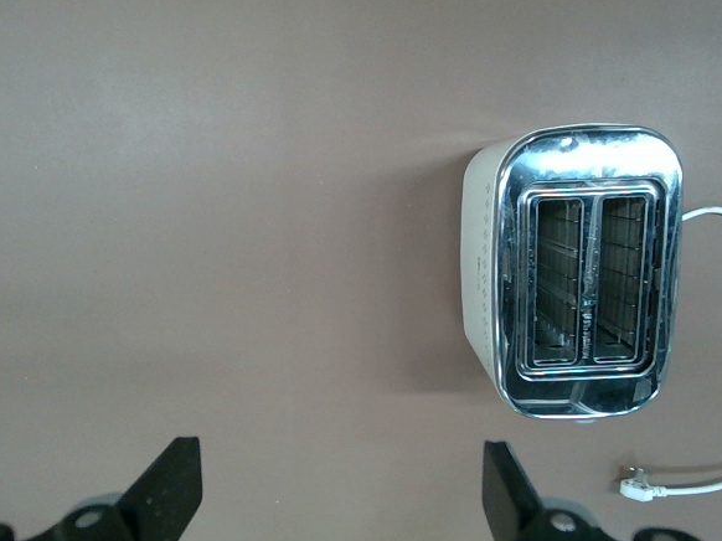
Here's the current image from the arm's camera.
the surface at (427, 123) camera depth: 21.4 inches
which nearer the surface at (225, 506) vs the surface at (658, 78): The surface at (658, 78)
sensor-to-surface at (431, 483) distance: 24.4 inches
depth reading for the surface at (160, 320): 23.2 inches
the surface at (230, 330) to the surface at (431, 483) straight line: 12.8 inches
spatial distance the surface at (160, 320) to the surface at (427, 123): 15.5 inches
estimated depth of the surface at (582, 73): 20.9 inches
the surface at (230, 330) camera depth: 23.2 inches
